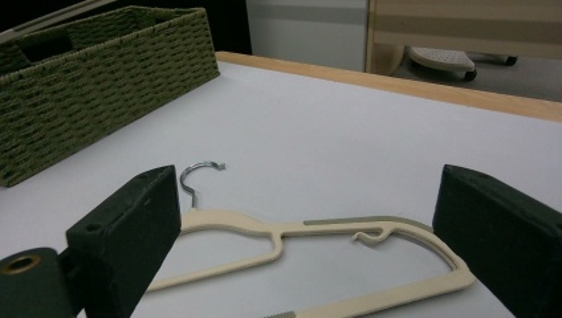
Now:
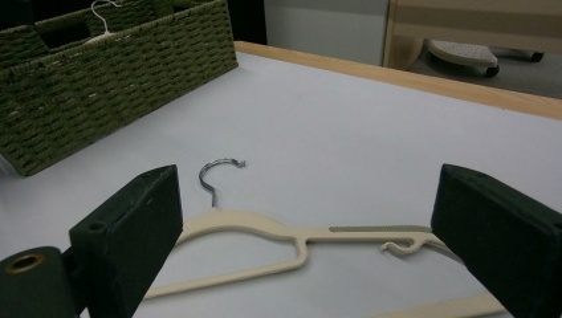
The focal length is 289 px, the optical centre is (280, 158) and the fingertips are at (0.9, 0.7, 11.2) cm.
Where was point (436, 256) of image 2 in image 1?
[404, 243]
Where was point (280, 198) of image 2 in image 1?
[257, 196]
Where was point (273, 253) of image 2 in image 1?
[250, 248]
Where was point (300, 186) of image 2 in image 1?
[277, 184]
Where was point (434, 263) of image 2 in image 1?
[401, 249]
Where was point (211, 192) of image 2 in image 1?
[191, 193]
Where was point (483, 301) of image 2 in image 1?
[445, 280]
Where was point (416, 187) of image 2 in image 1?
[388, 182]
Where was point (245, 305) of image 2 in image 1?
[222, 298]
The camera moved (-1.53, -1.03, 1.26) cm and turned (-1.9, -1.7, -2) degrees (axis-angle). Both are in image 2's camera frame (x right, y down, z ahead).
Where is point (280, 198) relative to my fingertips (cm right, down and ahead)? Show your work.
Match in image 1: (257, 196)
Lens distortion: small
Corrected for the turn = (257, 196) rotated by (1.9, 1.7, 2) degrees = (265, 186)
Parallax in x = 265 − 280 = -15 px
Pixels from centre = 265 − 280 = -15 px
Depth = (focal length × move right − pixels from centre × move ahead) ÷ parallax = (289 × (-1.53) − (-15) × 1.26) ÷ (-15) = (-442.17 − (-18.9)) ÷ (-15) = -423.27 ÷ (-15) = 28.2 cm
Right of the camera = (x − centre x) × depth ÷ focal length = (280 − 280) × 28.2 ÷ 289 = 0.0 cm
Down from the camera = (y − centre y) × depth ÷ focal length = (198 − 158) × 28.2 ÷ 289 = 3.9 cm
From the fingertips = (right, down, depth) − fingertips = (0.0, 3.9, 28.2) − (0.9, 0.7, 11.2) = (-0.9, 3.2, 17.0) cm
Between the fingers? no
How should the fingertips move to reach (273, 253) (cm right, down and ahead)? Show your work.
Match in image 1: (250, 248)
Lens distortion: small
Corrected for the turn = (250, 248) rotated by (1.9, 1.7, 2) degrees = (256, 236)
Parallax in x = 256 − 273 = -17 px
Pixels from centre = 256 − 280 = -24 px
Depth = (focal length × move right − pixels from centre × move ahead) ÷ parallax = (289 × (-1.53) − (-24) × 1.26) ÷ (-17) = (-442.17 − (-30.24)) ÷ (-17) = -411.93 ÷ (-17) = 24.2 cm
Right of the camera = (x − centre x) × depth ÷ focal length = (273 − 280) × 24.2 ÷ 289 = -0.6 cm
Down from the camera = (y − centre y) × depth ÷ focal length = (253 − 158) × 24.2 ÷ 289 = 8.0 cm
From the fingertips = (right, down, depth) − fingertips = (-0.6, 8.0, 24.2) − (0.9, 0.7, 11.2) = (-1.5, 7.3, 13.0) cm
Between the fingers? no
